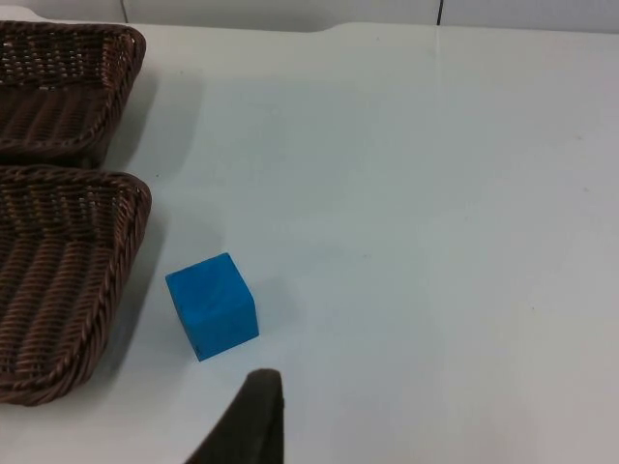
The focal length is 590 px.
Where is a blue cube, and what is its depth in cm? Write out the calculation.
Position in the image: (211, 304)
Edge pixels: (197, 264), (233, 347)
Apparent span = sqrt((233 - 197)^2 + (347 - 264)^2) = 90 px
True span: about 6.8 cm
Distance from the camera = focal length * true span / apparent span = 590 * 6.8 / 90 = 44.6 cm
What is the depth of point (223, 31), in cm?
72.4
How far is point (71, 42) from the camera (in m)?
0.604
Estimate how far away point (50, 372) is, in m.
0.362
